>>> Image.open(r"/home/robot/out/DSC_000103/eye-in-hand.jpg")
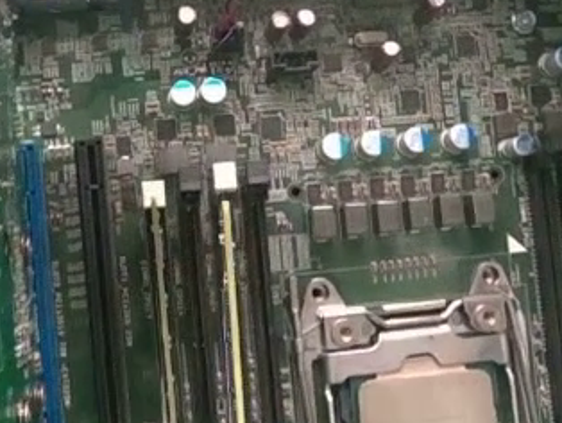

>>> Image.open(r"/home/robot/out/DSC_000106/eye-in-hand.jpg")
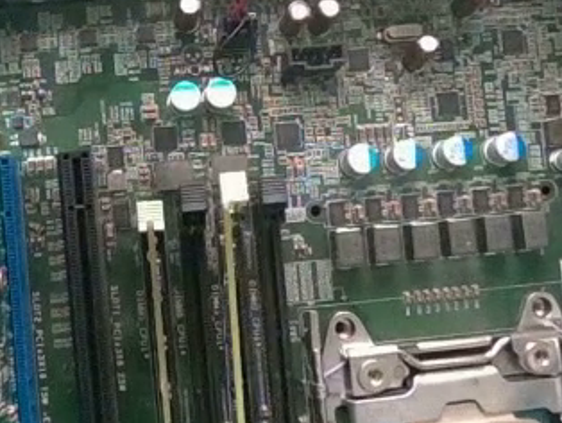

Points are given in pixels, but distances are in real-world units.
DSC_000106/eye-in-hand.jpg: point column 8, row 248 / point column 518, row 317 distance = 0.140 metres
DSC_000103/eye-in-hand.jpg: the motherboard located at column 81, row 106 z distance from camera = 0.219 metres
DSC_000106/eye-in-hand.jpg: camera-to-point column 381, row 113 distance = 0.202 metres
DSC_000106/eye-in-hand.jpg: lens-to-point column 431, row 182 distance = 0.203 metres
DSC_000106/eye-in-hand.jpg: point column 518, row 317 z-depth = 0.205 metres
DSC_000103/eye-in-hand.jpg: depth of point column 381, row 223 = 0.227 metres
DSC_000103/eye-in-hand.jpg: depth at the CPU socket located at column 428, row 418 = 0.224 metres
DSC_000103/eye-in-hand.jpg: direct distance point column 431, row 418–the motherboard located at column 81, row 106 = 0.146 metres
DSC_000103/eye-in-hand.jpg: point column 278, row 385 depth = 0.220 metres
